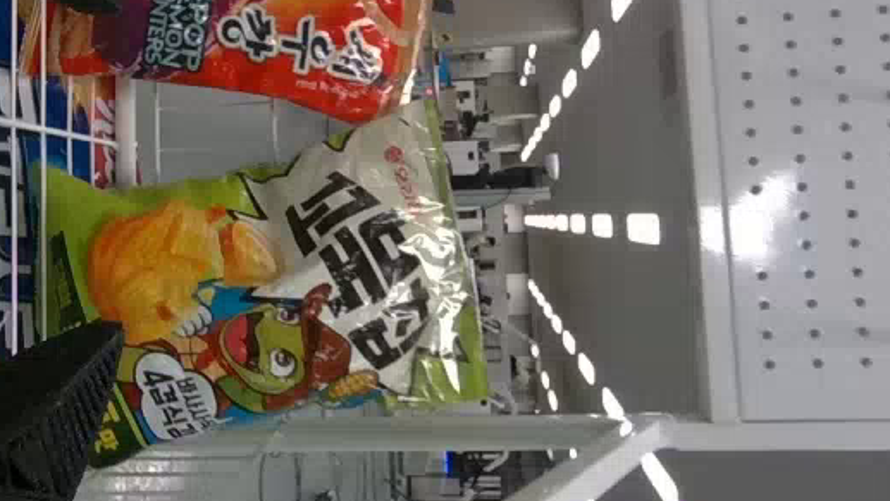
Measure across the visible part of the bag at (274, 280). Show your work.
True span ≈ 21.3 cm
Edges: (48, 321), (462, 248)
Span in the image = √((462 − 48)² + (321 − 248)²) = 420 px
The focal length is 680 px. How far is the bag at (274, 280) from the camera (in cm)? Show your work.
Depth = focal length × true span ÷ span in the image = 680 × 21.3 ÷ 420 = 34.5 cm
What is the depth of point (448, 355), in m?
0.355
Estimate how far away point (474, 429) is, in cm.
38.3
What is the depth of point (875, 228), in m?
0.363
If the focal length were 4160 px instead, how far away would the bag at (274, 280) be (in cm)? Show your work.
Depth = focal length × true span ÷ span in the image = 4160 × 21.3 ÷ 420 = 211.0 cm
